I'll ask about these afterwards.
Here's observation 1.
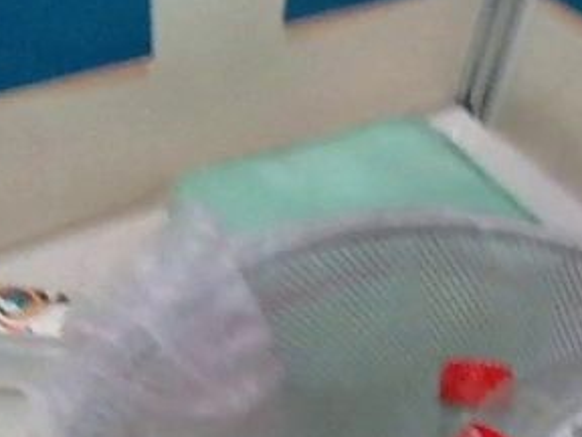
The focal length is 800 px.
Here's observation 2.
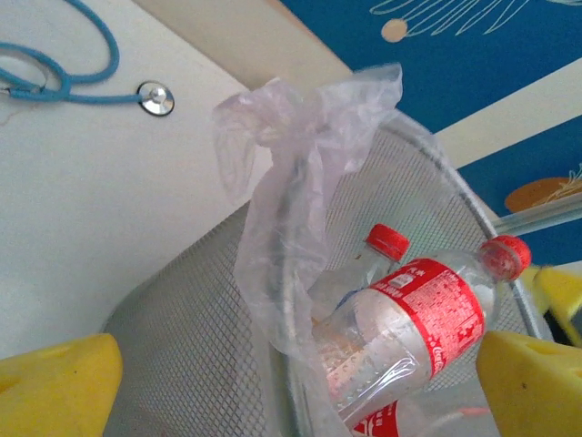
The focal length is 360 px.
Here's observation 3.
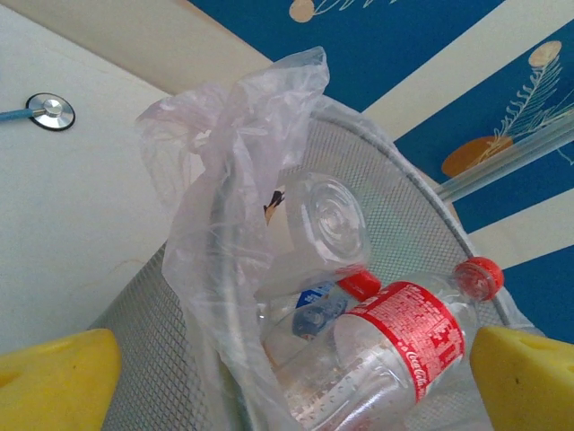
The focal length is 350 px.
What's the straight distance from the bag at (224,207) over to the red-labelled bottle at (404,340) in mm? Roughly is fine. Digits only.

130

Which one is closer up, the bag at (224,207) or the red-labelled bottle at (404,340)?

bag

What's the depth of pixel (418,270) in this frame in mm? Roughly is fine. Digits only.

296

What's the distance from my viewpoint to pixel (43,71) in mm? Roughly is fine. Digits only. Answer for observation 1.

603

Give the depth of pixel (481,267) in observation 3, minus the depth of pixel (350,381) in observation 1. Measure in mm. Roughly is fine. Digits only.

-67

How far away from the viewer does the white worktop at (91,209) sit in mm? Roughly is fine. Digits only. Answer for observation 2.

348

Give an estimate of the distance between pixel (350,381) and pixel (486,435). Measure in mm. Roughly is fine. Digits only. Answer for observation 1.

85

